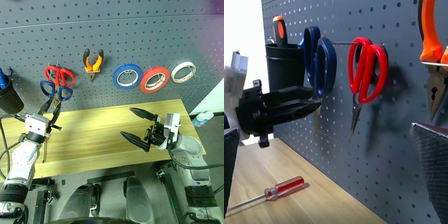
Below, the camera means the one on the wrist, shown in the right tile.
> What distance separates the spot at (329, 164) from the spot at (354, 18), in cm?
about 30.6 cm
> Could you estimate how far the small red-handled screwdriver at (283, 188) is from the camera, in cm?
about 50.5 cm
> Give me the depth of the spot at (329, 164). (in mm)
about 552 mm
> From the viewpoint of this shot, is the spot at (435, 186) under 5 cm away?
no
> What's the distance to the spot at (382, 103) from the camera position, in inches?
about 14.5 in
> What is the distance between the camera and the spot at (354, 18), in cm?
about 38.9 cm
